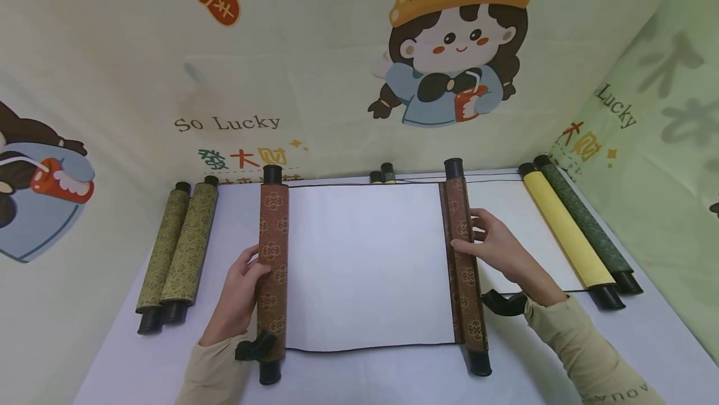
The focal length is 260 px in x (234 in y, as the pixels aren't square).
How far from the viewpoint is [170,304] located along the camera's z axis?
467mm

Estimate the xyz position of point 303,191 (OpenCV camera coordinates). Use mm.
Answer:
(-100, -21, 453)

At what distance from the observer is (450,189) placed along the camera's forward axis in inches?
17.44

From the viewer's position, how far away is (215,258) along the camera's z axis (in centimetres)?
56.3

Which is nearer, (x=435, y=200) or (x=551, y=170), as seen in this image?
(x=435, y=200)

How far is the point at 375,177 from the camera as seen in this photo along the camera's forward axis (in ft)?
2.16

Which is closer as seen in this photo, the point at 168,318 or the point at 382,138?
the point at 168,318

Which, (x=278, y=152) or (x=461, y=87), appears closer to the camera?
(x=461, y=87)

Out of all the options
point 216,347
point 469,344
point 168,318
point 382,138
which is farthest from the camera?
point 382,138

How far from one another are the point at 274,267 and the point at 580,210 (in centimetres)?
62.7

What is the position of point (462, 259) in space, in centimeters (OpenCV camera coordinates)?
(16.6, 10.4, 42.1)

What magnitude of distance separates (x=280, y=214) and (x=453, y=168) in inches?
12.00

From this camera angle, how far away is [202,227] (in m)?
0.56

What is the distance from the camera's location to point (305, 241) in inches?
17.41

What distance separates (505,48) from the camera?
449 mm

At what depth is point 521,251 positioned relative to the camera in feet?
1.18

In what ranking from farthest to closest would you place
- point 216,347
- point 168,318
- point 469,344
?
point 168,318, point 469,344, point 216,347

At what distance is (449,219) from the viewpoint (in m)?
0.45

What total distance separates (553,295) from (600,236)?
296 mm

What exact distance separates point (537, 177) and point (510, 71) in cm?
28.8

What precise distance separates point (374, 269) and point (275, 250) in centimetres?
16.6

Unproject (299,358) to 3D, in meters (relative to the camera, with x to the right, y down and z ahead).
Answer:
(-0.101, 0.286, 0.426)

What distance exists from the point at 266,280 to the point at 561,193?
0.65m
